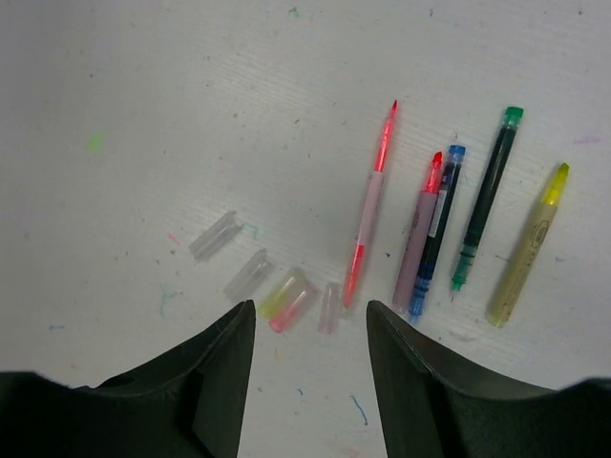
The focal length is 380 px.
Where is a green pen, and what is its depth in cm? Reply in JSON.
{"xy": [514, 114], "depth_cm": 21.7}
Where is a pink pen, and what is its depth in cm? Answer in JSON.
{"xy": [425, 207], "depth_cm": 23.0}
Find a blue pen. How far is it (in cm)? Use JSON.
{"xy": [456, 152], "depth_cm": 22.4}
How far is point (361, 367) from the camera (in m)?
0.26
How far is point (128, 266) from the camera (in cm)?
29.1
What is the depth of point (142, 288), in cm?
29.1
